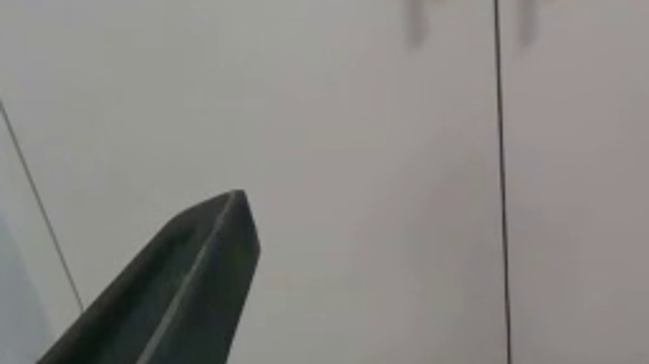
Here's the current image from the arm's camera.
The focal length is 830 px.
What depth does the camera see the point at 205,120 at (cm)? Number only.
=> 66.7
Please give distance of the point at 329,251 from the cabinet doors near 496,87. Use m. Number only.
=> 0.209
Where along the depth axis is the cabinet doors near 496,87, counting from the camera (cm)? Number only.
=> 61.0
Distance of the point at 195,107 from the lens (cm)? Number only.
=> 66.3
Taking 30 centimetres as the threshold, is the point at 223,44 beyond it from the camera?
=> Yes
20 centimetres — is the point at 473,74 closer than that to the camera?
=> No
